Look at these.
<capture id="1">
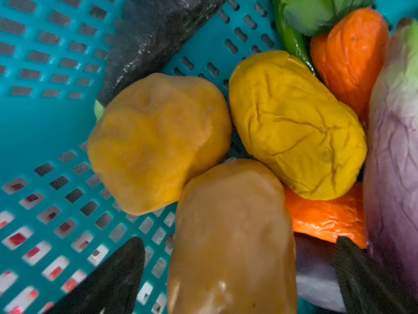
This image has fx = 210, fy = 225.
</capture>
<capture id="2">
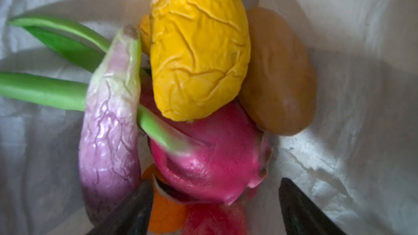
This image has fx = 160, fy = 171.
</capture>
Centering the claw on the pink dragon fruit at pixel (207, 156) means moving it 0.004 m left and 0.009 m up.
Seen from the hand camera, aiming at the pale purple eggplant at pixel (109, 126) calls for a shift up.
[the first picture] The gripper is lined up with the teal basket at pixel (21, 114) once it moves 0.114 m left and 0.046 m up.
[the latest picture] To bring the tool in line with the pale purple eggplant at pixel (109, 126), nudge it left.
